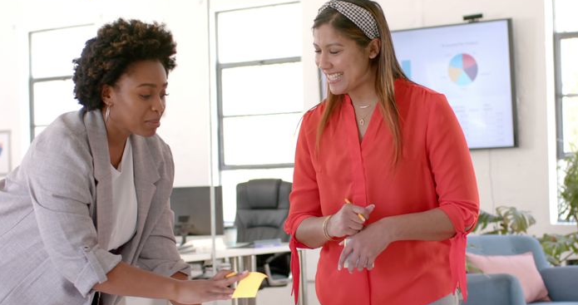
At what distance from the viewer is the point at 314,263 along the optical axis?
792cm

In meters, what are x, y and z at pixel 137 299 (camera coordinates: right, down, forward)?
(-0.91, 0.88, 5.43)

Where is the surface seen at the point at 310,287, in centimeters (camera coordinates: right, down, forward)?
(19, 120, 794)

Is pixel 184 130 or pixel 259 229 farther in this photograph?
pixel 184 130

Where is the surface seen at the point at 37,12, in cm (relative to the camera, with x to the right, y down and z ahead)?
(-269, -149, 979)

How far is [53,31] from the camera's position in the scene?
9882 mm

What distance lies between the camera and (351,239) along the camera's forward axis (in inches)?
77.3

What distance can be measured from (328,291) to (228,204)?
661 cm

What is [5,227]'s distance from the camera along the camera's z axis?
211 centimetres

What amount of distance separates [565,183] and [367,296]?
184 inches

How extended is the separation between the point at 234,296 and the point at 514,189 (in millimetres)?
5402

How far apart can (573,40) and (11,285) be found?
5.81 m

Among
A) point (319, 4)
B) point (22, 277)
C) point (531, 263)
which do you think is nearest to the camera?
point (22, 277)

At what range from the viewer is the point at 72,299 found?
2.11m

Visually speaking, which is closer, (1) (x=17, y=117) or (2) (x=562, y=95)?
(2) (x=562, y=95)

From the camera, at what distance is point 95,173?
6.92 feet

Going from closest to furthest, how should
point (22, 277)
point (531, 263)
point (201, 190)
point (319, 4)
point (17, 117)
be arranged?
point (22, 277) < point (531, 263) < point (201, 190) < point (319, 4) < point (17, 117)

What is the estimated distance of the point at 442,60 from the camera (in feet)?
24.0

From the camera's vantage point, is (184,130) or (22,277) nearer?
(22,277)

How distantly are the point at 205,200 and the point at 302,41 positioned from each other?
2370 millimetres

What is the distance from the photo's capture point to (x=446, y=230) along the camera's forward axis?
6.66ft

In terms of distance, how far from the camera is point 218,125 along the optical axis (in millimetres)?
8810

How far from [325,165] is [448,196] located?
0.31 metres
